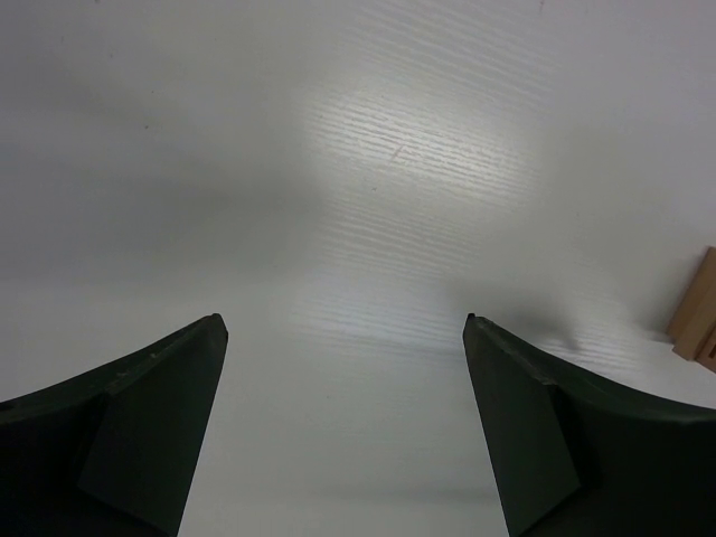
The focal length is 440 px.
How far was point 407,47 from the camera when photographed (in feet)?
0.72

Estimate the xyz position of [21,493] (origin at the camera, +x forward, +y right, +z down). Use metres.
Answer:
(0.061, -0.048, 0.032)

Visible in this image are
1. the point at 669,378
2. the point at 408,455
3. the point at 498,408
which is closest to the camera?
the point at 498,408

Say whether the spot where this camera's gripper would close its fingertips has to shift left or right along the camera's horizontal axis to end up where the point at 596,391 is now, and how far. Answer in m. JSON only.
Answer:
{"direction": "right", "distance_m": 0.050}

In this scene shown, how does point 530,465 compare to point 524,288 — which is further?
point 524,288

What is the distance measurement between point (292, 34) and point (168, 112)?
2.70 inches

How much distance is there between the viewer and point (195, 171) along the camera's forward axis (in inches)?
8.53

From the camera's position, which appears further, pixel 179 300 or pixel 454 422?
pixel 454 422

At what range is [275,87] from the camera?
0.21 m

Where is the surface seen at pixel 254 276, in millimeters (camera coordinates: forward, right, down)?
(246, -60, 4)

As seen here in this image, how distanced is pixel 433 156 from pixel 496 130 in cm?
3.9

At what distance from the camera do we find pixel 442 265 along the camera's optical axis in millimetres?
273

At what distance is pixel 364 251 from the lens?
256 millimetres

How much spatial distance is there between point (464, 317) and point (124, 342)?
0.21 metres

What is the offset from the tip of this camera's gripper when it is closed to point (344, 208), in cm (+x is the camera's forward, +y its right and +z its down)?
(9.4, -0.3, -5.2)

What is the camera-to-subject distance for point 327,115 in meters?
0.22

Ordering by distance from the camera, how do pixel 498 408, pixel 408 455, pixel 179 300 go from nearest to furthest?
pixel 498 408, pixel 179 300, pixel 408 455

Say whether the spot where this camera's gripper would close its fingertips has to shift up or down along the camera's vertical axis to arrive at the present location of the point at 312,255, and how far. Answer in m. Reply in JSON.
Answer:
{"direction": "up", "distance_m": 0.026}

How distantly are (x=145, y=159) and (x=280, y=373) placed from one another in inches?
5.71

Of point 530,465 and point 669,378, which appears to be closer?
point 530,465

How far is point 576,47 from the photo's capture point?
0.24m

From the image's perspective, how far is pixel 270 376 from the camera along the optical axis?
0.27 m

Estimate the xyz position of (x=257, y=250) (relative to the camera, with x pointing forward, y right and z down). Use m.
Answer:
(0.240, -0.057, -0.010)

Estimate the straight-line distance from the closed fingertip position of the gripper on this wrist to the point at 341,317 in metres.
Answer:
0.12

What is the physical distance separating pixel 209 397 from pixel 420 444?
23.7 cm

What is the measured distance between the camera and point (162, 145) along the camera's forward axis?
209 mm

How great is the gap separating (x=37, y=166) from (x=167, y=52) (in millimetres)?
80
